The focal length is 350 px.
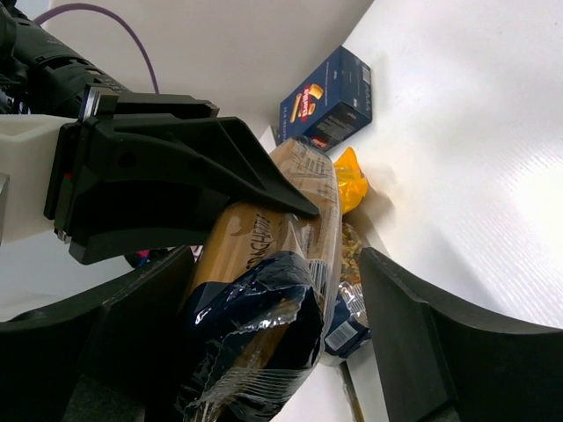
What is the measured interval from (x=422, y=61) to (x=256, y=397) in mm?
571

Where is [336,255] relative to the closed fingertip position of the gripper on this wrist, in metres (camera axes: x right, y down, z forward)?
(0.030, 0.005, 0.026)

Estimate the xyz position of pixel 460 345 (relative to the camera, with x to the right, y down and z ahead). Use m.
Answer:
(0.031, 0.025, 0.061)

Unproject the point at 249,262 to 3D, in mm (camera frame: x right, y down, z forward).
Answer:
(-15, 21, 132)

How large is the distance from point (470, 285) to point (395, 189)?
178mm

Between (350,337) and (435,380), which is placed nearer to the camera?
(435,380)

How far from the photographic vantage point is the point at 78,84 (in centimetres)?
17.3

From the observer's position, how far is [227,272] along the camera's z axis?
0.123m

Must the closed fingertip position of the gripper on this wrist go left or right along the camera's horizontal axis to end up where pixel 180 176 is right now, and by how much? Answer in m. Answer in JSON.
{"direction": "left", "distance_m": 0.045}

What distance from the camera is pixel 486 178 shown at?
0.388 m

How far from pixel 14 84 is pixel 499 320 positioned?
224 millimetres

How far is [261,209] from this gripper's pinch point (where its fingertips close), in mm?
37

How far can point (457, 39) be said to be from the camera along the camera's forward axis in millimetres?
493

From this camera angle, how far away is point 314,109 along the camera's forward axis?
2.036 ft

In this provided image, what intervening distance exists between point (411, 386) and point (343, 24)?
0.865 metres

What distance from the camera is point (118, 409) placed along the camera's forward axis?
0.279ft

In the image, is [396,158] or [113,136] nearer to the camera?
[113,136]

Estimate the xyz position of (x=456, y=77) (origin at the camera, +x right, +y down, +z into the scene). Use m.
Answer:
(0.230, -0.180, 0.472)

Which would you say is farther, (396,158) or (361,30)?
(361,30)

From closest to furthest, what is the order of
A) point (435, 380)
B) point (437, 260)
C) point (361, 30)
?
1. point (435, 380)
2. point (437, 260)
3. point (361, 30)

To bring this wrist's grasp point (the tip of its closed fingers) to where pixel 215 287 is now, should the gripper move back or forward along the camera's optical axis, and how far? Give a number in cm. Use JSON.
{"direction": "back", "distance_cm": 3.7}

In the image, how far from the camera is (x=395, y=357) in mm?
98

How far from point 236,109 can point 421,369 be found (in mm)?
887

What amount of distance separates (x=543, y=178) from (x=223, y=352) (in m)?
0.370

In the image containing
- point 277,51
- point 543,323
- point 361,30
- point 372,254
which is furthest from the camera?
point 277,51

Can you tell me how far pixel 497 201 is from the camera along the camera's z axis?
369mm

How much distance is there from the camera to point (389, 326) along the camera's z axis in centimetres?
10.5
